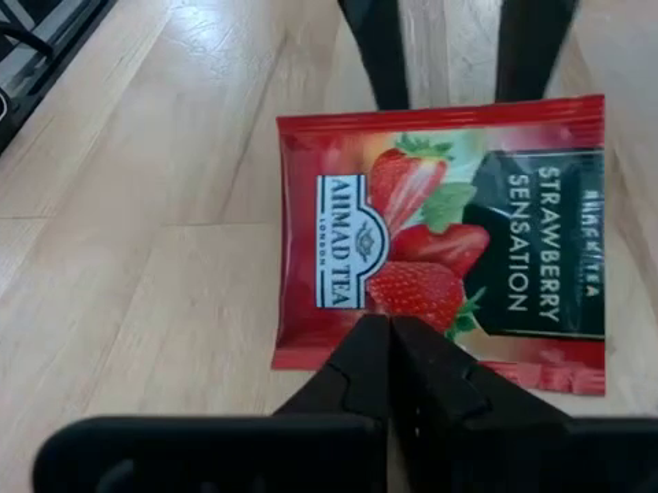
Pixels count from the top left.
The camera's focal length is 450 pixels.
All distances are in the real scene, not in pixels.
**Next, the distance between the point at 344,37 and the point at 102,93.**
0.106 m

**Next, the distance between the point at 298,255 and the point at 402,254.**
0.025 m

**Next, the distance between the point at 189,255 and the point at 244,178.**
0.031 m

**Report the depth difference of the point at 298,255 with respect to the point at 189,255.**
-0.025 m

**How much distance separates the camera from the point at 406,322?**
0.097 m

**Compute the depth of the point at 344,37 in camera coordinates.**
0.184 m

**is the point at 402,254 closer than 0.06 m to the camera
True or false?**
false

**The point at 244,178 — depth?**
0.148 m

